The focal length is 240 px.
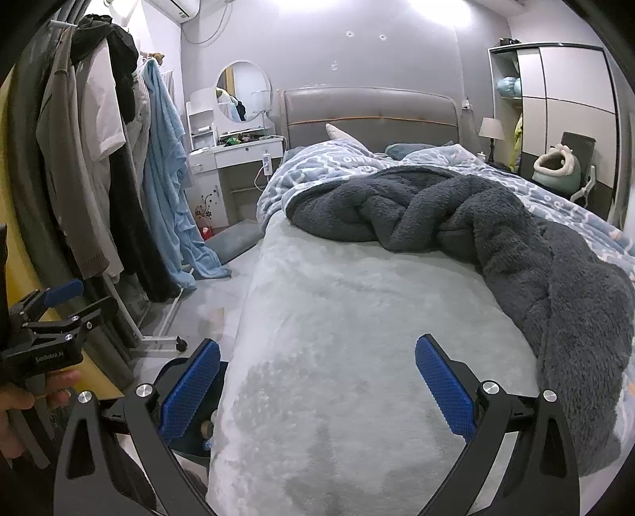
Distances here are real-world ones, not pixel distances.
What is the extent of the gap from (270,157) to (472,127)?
192.8 cm

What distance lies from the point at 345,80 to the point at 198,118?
1.212m

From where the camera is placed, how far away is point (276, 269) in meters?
0.465

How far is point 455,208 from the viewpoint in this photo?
393 millimetres

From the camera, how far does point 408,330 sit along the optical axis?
0.955 ft

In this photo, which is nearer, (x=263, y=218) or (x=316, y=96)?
(x=263, y=218)

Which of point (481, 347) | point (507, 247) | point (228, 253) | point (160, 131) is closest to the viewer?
point (481, 347)

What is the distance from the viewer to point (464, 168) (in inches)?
49.71

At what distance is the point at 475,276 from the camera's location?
37.5cm

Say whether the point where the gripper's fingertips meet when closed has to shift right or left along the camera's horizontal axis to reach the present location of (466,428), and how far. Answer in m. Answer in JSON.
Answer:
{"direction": "right", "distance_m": 0.049}

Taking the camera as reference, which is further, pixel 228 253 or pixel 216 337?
pixel 228 253

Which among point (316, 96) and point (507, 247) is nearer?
point (507, 247)

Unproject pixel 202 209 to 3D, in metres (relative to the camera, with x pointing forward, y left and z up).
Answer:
(1.636, 0.851, 0.428)

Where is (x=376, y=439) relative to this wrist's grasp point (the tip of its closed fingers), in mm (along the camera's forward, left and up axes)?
(46, -52, -119)

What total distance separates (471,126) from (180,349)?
9.093 ft

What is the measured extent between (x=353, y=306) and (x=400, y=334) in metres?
0.083

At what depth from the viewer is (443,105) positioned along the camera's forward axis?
5.063ft

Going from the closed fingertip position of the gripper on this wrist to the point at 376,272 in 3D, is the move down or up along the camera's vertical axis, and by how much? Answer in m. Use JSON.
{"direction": "up", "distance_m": 0.028}

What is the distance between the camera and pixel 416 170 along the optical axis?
1.823 ft

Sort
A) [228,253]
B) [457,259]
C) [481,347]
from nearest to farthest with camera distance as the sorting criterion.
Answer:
1. [481,347]
2. [457,259]
3. [228,253]

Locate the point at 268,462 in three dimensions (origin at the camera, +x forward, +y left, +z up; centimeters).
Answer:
(16.5, 4.4, -17.6)

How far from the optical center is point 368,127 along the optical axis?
1.581m

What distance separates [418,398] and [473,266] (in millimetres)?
314

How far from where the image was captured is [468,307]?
310 millimetres

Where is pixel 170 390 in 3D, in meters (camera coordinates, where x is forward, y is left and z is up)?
(0.067, 0.052, -0.044)

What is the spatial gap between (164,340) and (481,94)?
310.1 centimetres

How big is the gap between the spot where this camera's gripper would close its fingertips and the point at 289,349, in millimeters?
173
